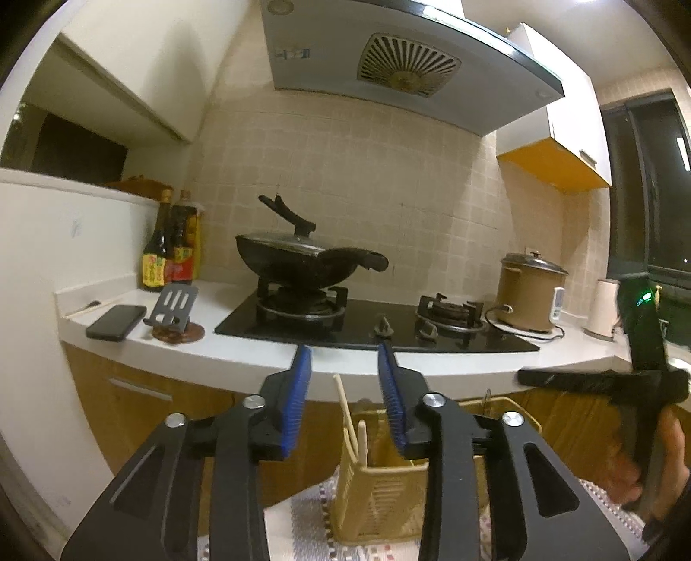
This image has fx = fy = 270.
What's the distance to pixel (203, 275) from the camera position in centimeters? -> Its depth is about 86.9 cm.
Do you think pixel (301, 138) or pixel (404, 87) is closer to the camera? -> The nearer one is pixel (404, 87).
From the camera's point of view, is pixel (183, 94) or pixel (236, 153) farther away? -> Farther: pixel (236, 153)
